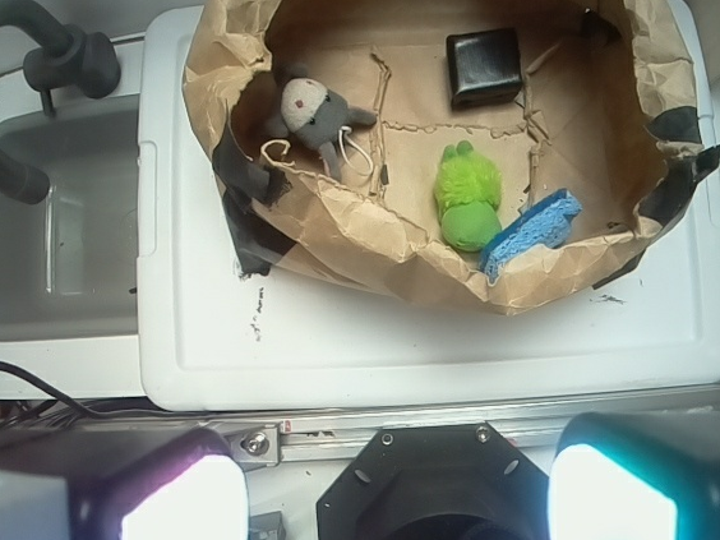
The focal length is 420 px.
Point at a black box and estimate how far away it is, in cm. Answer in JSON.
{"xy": [487, 68], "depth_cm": 26.9}
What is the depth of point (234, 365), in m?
0.28
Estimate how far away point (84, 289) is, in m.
0.30
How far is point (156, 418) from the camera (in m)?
0.29
